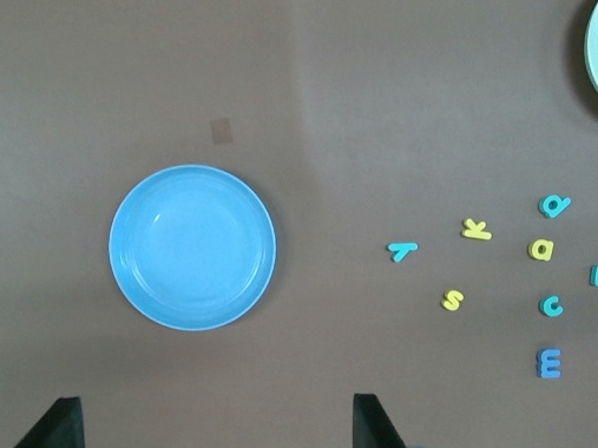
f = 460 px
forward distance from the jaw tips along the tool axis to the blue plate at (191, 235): 400mm
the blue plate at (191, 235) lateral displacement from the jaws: 61mm left
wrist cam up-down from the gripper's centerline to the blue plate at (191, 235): 23mm up
